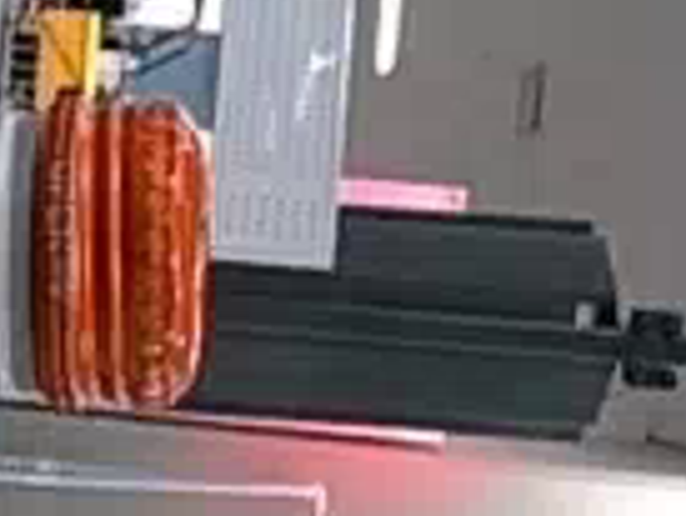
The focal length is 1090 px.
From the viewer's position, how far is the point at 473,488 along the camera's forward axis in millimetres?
2459

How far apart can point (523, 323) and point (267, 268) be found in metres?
0.372

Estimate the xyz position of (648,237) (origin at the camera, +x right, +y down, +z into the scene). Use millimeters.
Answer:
(864, -60, 3504)

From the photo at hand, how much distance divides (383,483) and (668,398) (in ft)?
3.752

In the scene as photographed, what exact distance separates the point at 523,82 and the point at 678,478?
2316mm

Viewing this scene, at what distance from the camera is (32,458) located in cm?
225.2

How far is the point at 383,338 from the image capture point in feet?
5.389

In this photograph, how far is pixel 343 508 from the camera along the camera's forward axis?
240.4 centimetres

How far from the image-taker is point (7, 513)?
7.392 feet

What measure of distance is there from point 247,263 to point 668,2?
2.362 m

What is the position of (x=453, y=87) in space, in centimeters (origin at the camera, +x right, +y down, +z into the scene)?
(47.7, -79.3, 531.0)

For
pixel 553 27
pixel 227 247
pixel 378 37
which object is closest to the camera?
pixel 227 247

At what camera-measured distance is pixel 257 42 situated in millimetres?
1654

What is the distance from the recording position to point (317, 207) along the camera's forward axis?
5.442 ft

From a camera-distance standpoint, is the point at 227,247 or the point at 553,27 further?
the point at 553,27

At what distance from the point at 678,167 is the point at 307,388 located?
2.021m

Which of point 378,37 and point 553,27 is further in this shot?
point 378,37

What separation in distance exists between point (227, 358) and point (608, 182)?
2379 mm

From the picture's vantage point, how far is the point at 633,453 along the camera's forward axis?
2.892m

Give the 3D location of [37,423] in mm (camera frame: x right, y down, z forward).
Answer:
(-659, 362, 2284)

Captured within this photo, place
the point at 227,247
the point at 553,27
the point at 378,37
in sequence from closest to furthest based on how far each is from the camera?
1. the point at 227,247
2. the point at 553,27
3. the point at 378,37

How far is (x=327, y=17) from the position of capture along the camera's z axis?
1678 mm
